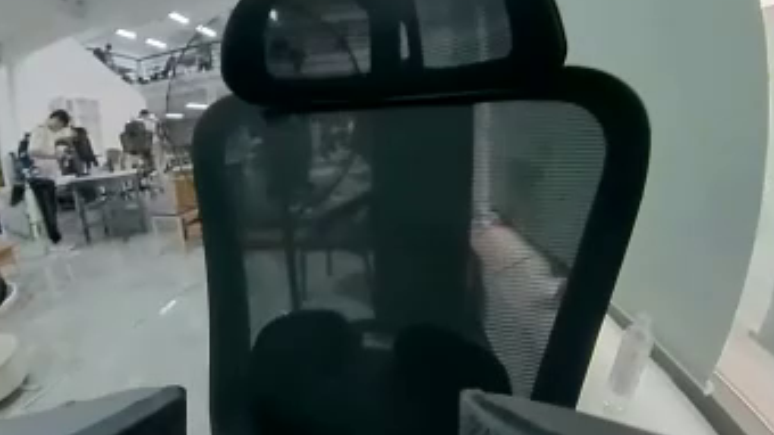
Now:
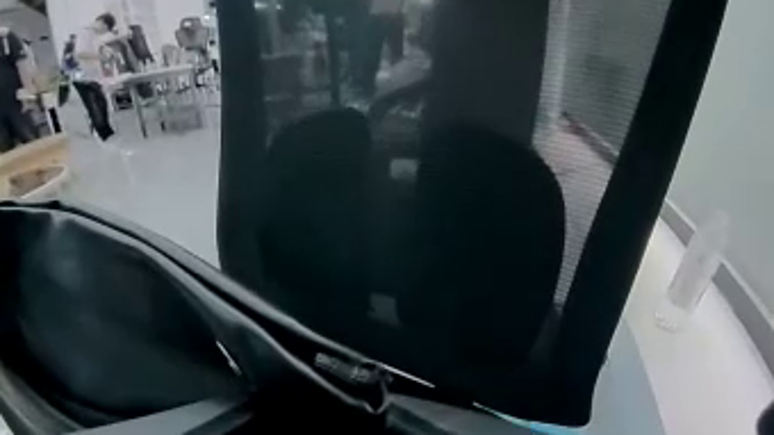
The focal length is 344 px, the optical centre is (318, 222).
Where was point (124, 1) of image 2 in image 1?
[69, 100]
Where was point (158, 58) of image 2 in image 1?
[102, 161]
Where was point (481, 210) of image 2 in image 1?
[441, 386]
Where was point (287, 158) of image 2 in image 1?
[274, 344]
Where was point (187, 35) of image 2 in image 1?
[131, 138]
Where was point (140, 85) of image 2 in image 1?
[83, 188]
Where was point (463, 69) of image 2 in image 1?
[420, 280]
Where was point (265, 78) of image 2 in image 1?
[248, 274]
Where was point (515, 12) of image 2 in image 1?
[460, 233]
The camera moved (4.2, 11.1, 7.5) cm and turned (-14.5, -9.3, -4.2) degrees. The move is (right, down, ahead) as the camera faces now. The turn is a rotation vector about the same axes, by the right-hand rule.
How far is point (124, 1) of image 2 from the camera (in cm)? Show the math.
Same point in image 1: (69, 100)
Lens distortion: too large to triangulate
Depth by eye ≈ 416.0 cm
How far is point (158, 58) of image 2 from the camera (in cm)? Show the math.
Same point in image 1: (102, 161)
Lens distortion: too large to triangulate
Depth by eye ≈ 435.6 cm
